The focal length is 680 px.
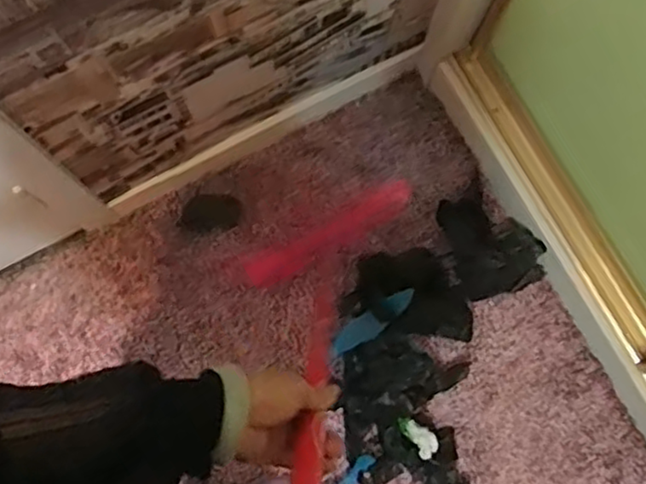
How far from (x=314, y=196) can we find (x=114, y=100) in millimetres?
480

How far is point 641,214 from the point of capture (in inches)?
46.08

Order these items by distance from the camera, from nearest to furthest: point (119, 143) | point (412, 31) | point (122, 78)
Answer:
point (122, 78), point (119, 143), point (412, 31)

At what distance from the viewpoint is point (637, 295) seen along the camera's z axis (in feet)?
3.774

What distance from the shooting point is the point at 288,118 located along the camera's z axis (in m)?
1.245

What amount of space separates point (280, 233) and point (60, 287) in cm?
42.0

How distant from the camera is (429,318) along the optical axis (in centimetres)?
120.2

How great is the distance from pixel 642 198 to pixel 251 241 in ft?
2.286

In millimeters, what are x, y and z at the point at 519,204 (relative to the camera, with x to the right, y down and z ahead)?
(368, -69, 1264)

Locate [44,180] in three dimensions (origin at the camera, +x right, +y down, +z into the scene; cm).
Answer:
(-40.7, -9.0, 98.7)

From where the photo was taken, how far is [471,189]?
1296 mm

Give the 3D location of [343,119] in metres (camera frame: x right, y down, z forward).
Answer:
(0.039, -0.241, 1.328)

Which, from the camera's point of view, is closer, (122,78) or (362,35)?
(122,78)

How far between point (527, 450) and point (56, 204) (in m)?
0.911

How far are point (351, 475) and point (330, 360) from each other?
204 millimetres

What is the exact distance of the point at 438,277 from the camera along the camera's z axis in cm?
124.2

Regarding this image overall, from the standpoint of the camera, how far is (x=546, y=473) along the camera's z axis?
120.4cm

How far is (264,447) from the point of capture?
50.8 centimetres

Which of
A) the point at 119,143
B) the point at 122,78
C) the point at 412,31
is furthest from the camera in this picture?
the point at 412,31

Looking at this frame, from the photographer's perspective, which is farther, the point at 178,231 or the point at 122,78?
the point at 178,231

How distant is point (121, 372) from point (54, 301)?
84.7 centimetres

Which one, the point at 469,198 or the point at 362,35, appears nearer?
the point at 362,35

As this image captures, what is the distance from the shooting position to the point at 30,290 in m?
1.245
